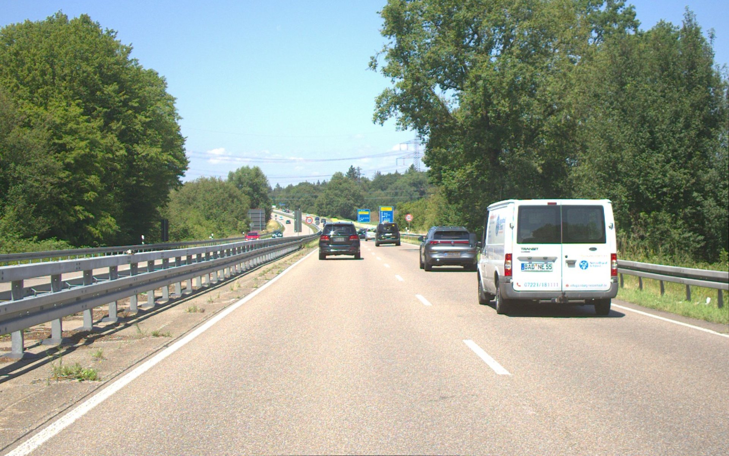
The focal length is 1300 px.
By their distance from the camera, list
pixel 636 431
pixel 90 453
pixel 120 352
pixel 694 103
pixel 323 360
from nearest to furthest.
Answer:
pixel 90 453 < pixel 636 431 < pixel 323 360 < pixel 120 352 < pixel 694 103

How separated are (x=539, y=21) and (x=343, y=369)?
6189cm

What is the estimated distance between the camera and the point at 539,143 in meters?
76.8

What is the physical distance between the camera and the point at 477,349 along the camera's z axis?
16.7 m

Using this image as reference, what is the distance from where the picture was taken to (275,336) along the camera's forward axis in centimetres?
1863

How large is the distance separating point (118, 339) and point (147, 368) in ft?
13.4

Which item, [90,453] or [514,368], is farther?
[514,368]

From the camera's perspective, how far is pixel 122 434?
379 inches

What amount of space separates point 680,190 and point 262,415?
35302mm

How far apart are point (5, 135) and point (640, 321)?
58.7 metres

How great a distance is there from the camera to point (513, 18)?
7270 cm

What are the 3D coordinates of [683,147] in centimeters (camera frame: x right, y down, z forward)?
(1095, -256, 4427)

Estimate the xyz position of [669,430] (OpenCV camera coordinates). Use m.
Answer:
(2.36, 1.57, 9.98)

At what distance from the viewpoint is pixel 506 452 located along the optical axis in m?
8.91

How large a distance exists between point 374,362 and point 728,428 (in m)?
5.65

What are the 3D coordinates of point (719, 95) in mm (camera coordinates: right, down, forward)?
(12450, -4428, 45293)

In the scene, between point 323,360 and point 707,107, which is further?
point 707,107

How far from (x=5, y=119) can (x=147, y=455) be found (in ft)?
235

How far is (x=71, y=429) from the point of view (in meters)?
9.77

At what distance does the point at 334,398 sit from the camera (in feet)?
38.4

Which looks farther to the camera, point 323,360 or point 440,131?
point 440,131

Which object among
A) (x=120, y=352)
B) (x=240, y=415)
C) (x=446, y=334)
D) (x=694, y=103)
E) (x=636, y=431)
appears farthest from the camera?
(x=694, y=103)

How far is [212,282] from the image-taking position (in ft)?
107
